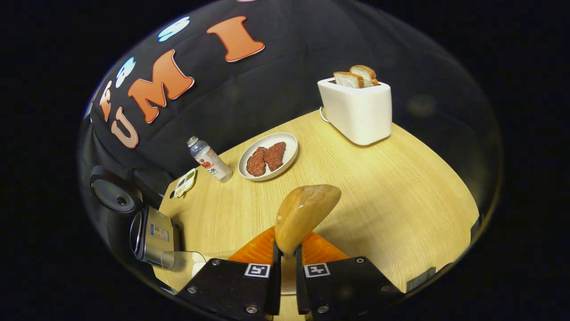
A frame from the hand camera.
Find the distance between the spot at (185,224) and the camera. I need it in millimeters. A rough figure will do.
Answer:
354 millimetres
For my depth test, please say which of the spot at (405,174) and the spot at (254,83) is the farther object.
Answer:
the spot at (254,83)
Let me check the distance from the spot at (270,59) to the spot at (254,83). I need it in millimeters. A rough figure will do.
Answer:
125 millimetres
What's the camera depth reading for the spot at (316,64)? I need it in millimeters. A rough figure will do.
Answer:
414 millimetres
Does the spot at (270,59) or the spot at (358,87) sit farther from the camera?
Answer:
the spot at (270,59)
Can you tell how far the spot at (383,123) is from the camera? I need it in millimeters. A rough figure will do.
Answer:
254 millimetres
